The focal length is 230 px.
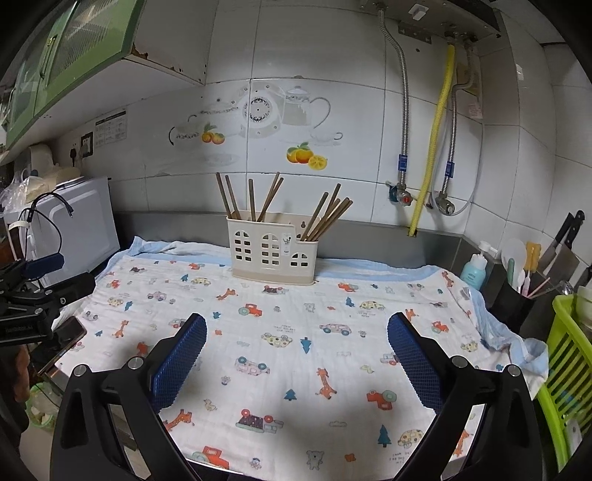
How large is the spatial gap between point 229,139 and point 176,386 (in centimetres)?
56.4

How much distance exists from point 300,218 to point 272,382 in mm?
342

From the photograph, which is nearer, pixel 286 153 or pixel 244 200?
pixel 286 153

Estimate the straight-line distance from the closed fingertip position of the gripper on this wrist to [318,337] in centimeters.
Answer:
26.8

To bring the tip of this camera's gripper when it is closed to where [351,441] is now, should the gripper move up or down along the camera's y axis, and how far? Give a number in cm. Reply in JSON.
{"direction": "down", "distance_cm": 19.6}

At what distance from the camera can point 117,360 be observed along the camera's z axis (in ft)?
0.84

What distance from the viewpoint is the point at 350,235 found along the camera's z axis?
0.58 metres

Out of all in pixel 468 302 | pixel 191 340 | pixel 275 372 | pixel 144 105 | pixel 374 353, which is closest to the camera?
pixel 191 340

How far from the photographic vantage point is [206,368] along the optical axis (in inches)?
11.48

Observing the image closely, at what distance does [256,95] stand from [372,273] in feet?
1.78

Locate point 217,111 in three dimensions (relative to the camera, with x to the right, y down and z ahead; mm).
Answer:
(-197, -355, 474)

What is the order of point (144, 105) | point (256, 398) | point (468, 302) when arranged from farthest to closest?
point (144, 105), point (468, 302), point (256, 398)

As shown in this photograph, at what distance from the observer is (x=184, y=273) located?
51.2cm

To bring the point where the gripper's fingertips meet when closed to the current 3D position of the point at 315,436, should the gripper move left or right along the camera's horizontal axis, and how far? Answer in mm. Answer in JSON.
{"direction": "right", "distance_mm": 23}

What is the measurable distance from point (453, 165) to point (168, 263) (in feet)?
2.58

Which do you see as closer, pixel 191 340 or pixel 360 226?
pixel 191 340

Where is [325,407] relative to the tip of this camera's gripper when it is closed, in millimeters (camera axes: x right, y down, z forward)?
(39, 171, 121)

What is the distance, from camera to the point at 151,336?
0.33m

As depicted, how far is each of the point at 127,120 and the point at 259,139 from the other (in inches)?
17.69

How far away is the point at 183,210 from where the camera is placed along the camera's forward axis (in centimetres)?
59.8

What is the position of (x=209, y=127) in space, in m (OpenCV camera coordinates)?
(-0.221, -0.319, 0.493)

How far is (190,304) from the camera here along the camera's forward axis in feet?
1.36

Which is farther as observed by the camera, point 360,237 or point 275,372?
point 360,237

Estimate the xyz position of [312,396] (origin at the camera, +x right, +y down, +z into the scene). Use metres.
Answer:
(0.024, 0.198, 0.265)

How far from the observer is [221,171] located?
0.55 meters

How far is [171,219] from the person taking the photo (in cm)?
58.1

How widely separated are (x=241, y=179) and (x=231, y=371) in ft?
1.47
